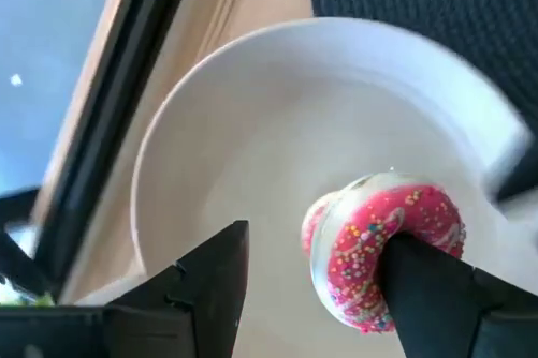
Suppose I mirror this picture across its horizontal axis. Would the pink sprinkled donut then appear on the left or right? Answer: Right
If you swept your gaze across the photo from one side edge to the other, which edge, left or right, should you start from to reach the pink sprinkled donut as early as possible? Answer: Right
